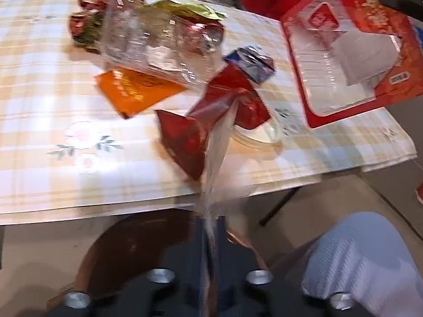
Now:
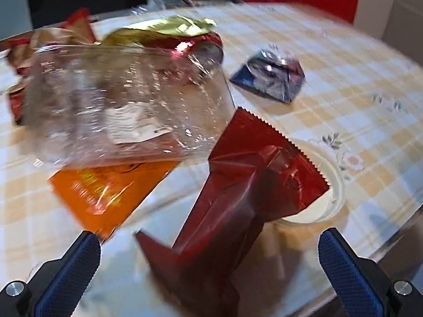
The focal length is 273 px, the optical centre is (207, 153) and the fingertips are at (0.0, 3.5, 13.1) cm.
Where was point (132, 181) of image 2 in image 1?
[151, 91]
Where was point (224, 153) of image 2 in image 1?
[215, 83]
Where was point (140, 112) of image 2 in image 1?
[167, 53]
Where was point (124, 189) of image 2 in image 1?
[145, 94]
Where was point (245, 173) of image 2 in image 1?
[226, 93]
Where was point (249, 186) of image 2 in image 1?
[227, 96]
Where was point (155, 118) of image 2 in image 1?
[174, 60]
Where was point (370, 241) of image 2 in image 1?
[293, 170]
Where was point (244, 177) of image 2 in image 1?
[225, 94]
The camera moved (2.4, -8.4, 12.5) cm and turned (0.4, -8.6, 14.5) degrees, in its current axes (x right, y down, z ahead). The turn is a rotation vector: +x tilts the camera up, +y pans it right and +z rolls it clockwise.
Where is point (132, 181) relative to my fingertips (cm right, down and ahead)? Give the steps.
In image 1: (151, 91)
Lens distortion: small
With the camera's turn undone = (151, 91) rotated by (-0.4, 8.6, -14.5) degrees = (179, 105)
Shift in y = 105 - 181 = -76 px
Pixels from centre = 105 - 153 = -48 px
Depth = (focal length * move down - pixels from centre * move ahead) / shift = (273 * (-8.4) - (-48) * 12.5) / (-76) = (-2293.2 - (-600)) / (-76) = -1693.2 / (-76) = 22.3 cm
Right of the camera = (x - centre x) * depth / focal length = (132 - 207) * 22.3 / 273 = -6.1 cm
Down from the camera = (y - centre y) * depth / focal length = (181 - 153) * 22.3 / 273 = 2.3 cm
From the fingertips = (right, down, depth) - fingertips = (-6.1, 2.3, 22.3) - (0.0, 3.5, 13.1) = (-6.1, -1.2, 9.2) cm
Would closing now pinch that exact spot? no
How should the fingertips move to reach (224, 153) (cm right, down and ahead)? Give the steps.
In image 1: (215, 83)
Lens distortion: small
With the camera's turn undone = (215, 83) rotated by (-0.4, 8.6, -14.5) degrees = (238, 79)
Shift in y = 79 - 153 = -74 px
Pixels from centre = 79 - 153 = -74 px
Depth = (focal length * move down - pixels from centre * move ahead) / shift = (273 * (-8.4) - (-74) * 12.5) / (-74) = (-2293.2 - (-925)) / (-74) = -1368.2 / (-74) = 18.5 cm
Right of the camera = (x - centre x) * depth / focal length = (224 - 207) * 18.5 / 273 = 1.2 cm
Down from the camera = (y - centre y) * depth / focal length = (153 - 153) * 18.5 / 273 = 0.0 cm
From the fingertips = (right, down, depth) - fingertips = (1.2, 0.0, 18.5) - (0.0, 3.5, 13.1) = (1.2, -3.5, 5.4) cm
Would closing now pinch that exact spot? no
